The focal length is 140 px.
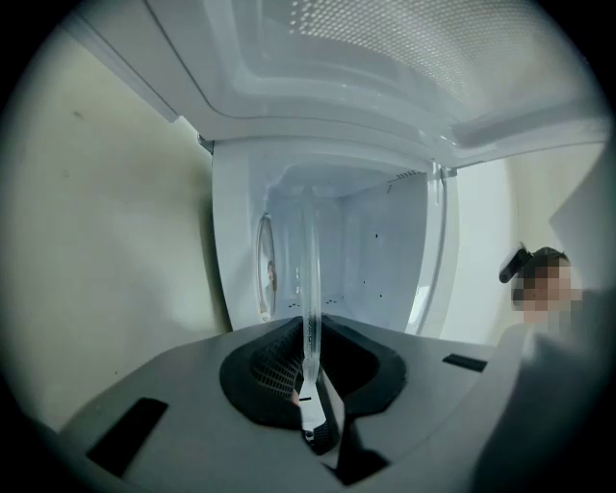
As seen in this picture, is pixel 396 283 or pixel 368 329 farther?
pixel 396 283

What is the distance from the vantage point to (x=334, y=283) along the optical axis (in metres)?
0.409

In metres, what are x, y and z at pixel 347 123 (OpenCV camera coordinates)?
(0.026, -0.080, 0.078)

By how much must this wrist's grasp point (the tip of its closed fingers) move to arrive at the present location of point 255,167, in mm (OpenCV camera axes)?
(-56, -124, 7)

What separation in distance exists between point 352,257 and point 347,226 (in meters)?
0.080

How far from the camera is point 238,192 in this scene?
0.106m

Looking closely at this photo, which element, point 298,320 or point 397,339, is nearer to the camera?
point 397,339

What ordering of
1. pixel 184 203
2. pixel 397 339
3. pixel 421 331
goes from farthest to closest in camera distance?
pixel 421 331 → pixel 184 203 → pixel 397 339

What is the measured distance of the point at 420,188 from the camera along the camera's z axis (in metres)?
0.132

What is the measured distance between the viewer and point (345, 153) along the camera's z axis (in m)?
0.111

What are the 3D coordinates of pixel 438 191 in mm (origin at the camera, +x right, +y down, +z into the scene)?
(146, -61, 126)

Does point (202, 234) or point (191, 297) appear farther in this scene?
point (202, 234)

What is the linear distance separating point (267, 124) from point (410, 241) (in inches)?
7.28

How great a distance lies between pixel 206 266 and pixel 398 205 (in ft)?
0.772

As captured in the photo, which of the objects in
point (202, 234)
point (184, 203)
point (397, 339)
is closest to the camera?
point (397, 339)

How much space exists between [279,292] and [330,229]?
0.715 ft

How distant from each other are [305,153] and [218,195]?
3.13 inches

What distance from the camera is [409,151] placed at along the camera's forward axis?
0.324 ft

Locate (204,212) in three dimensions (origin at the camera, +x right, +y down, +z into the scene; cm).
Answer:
(-9.9, -3.1, 11.9)

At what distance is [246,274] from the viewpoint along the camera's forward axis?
121mm

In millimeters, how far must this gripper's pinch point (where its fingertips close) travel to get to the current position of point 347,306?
293

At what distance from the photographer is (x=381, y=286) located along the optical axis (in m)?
0.226

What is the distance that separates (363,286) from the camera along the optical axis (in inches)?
11.86

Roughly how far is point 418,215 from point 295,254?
0.996ft

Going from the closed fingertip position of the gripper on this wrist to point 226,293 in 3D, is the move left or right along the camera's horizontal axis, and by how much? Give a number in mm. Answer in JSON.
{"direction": "left", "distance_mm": 81}

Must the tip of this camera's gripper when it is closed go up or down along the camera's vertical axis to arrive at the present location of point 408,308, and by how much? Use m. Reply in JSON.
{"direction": "down", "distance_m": 0.027}

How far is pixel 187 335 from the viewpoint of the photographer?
0.081 m
